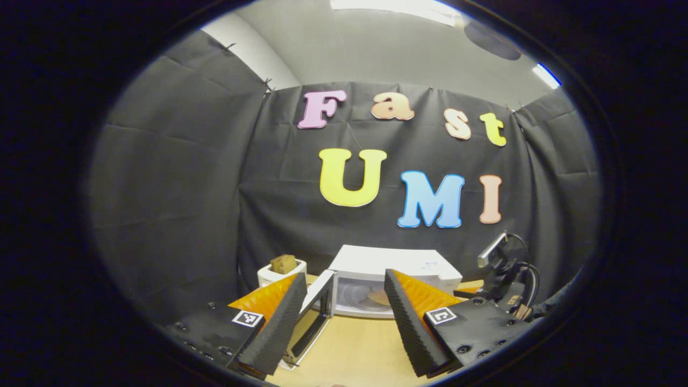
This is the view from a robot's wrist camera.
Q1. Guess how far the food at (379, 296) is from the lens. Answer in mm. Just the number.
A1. 545

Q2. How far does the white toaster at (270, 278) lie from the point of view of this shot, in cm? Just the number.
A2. 49.8

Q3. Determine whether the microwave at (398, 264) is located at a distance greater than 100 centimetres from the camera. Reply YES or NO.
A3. NO

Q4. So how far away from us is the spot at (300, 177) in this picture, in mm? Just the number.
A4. 889

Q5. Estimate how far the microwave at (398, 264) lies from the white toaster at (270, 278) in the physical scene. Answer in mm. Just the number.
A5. 448

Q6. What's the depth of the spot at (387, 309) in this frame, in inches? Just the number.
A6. 19.7

